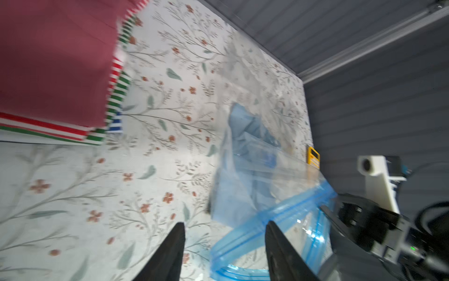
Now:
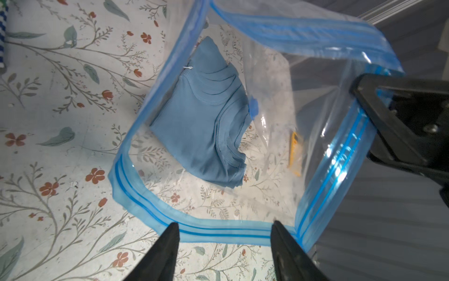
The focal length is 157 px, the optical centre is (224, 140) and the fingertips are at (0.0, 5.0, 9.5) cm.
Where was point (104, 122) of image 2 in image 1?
[171, 158]
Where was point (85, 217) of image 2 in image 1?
[163, 227]
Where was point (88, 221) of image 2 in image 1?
[165, 229]
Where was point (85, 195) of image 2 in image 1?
[163, 211]
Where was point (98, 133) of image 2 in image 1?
[168, 167]
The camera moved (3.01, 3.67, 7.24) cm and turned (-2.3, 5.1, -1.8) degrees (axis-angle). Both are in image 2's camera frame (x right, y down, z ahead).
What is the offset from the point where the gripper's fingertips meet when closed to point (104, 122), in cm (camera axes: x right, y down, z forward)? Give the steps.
Match in image 1: (171, 158)
Lens distortion: small
Corrected for the turn = (171, 158) rotated by (2.3, -5.1, 1.8) degrees = (155, 150)
Parallax in x = 155 - 104 = 51 px
Pixels from centre = 155 - 224 = -69 px
Depth = (focal length * move right - pixels from centre * move ahead) / parallax = (157 * 3.01 - (-69) * 7.24) / 51 = (472.57 - (-499.56)) / 51 = 972.13 / 51 = 19.1 cm
Right of the camera = (x - centre x) * depth / focal length = (104 - 224) * 19.1 / 157 = -14.6 cm
Down from the camera = (y - centre y) * depth / focal length = (122 - 140) * 19.1 / 157 = -2.2 cm
From the fingertips = (right, down, depth) - fingertips = (-14.6, -2.2, 19.1) - (0.0, 5.0, 9.5) = (-14.6, -7.2, 9.6) cm
Is that point where the fingertips would close? no
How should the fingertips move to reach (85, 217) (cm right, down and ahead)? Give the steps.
Match in image 1: (163, 227)
Lens distortion: small
Corrected for the turn = (163, 227) rotated by (2.3, -5.1, 1.8) degrees = (145, 220)
Parallax in x = 145 - 85 = 60 px
Pixels from centre = 145 - 224 = -79 px
Depth = (focal length * move right - pixels from centre * move ahead) / parallax = (157 * 3.01 - (-79) * 7.24) / 60 = (472.57 - (-571.96)) / 60 = 1044.53 / 60 = 17.4 cm
Right of the camera ~ -15.5 cm
Down from the camera ~ 7.9 cm
From the fingertips = (right, down, depth) - fingertips = (-15.5, 7.9, 17.4) - (0.0, 5.0, 9.5) = (-15.5, 2.9, 7.9) cm
Is that point where the fingertips would close? no
